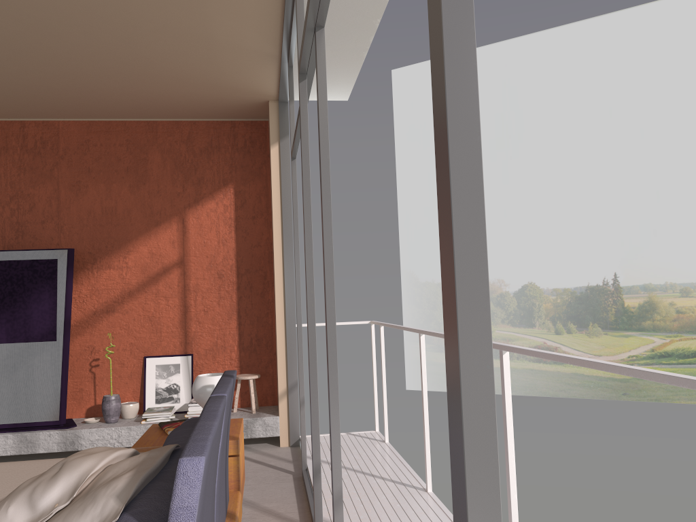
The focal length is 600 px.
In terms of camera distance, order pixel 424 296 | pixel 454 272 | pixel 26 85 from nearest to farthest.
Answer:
pixel 454 272
pixel 26 85
pixel 424 296

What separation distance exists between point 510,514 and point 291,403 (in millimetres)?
3162

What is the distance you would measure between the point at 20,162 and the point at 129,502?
5.09 meters

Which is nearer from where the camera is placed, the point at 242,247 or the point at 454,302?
the point at 454,302

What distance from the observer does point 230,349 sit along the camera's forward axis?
595 cm

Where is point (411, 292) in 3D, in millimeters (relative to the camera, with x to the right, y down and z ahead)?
(2469, 1228, 23416)

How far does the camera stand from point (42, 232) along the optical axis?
5.78m

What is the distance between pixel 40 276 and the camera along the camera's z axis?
5367 mm

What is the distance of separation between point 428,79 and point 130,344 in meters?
19.9

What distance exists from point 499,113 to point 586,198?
14.5 ft

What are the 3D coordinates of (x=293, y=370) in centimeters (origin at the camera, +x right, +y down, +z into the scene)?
(-49, 98, 542)

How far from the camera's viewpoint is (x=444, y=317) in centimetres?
66

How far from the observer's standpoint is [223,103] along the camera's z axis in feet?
18.4

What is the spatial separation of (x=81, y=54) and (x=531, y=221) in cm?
1866

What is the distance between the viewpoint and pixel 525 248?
21.2 m

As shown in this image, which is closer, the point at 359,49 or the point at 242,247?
the point at 359,49

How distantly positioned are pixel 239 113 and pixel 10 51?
2116mm

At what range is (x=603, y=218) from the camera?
65.1 ft

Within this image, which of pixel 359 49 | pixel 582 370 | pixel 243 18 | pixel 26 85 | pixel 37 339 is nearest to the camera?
pixel 243 18

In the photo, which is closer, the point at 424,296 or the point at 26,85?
the point at 26,85

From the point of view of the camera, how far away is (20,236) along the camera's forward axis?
5751mm

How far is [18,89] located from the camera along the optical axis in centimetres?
505

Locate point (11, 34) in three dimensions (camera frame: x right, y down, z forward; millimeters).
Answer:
(-2254, -1520, 4042)
